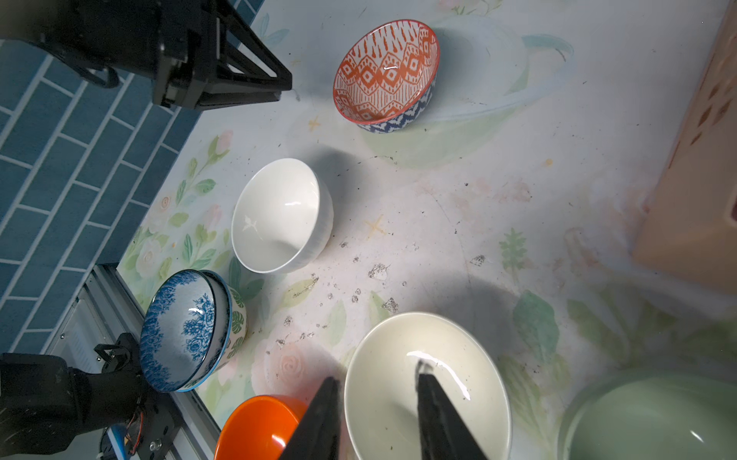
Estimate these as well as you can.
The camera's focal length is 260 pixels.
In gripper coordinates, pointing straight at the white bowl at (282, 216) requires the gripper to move down.
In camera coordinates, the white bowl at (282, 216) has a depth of 0.319 m.
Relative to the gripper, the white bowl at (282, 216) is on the left.
